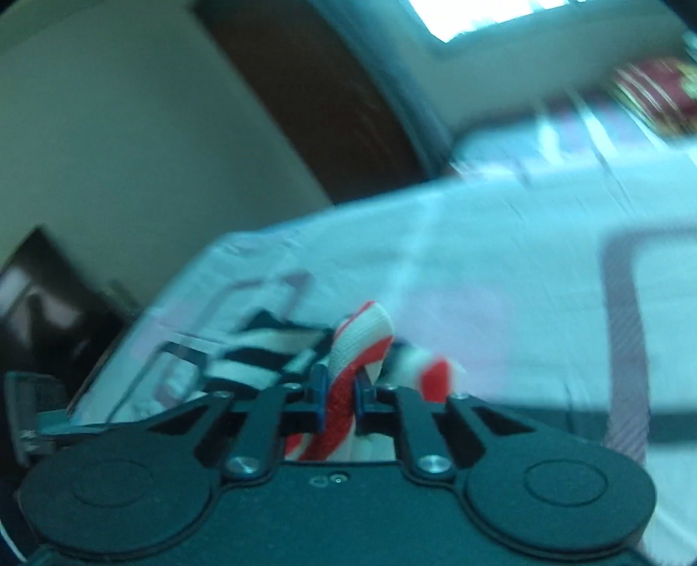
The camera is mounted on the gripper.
Query: How far away from the viewer does pixel column 389, row 374 sit? Reply in plain English.
Result: Somewhere near 0.19 metres.
Query: Verify: pixel column 621, row 329 has smaller depth from the camera than pixel column 431, row 112. Write 1 for yes and 0 for no.
Result: 1
Query: How far from pixel column 448, row 48 is pixel column 465, row 101? Reply in plain English.
Result: The distance is about 0.30 metres.
Query: Estimate the camera's range to pixel column 149, row 130. Reply in plain English.
Result: Depth: 1.45 metres.
Query: Depth to pixel column 413, row 102, please. Reply in plain English.
Result: 1.40 metres or so.
Query: How far does the camera sit from pixel column 465, row 101? Reply in plain English.
Result: Estimated at 1.38 metres.
Query: Give me the direct distance from pixel column 149, row 130 to pixel column 389, row 374. Reply in plain English.
Result: ~1.98 metres
Query: Checking: how far is pixel column 448, row 48 from my camera right now? Reply in plain English.
Result: Maybe 1.21 metres.
